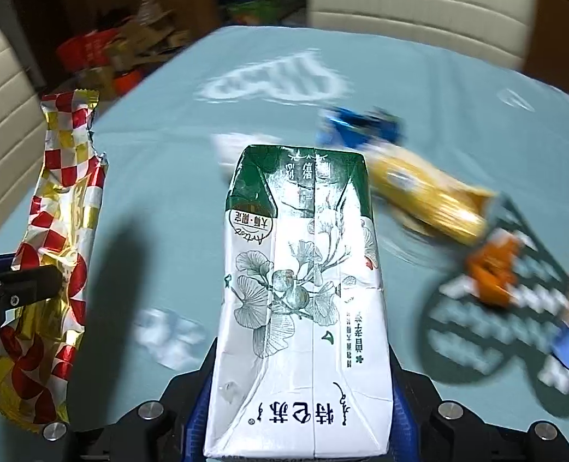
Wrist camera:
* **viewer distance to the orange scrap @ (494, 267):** 18 cm
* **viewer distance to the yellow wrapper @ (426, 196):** 19 cm
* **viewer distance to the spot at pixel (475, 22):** 43 cm
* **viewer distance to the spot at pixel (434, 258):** 20 cm
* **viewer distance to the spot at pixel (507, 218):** 21 cm
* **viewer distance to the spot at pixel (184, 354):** 18 cm
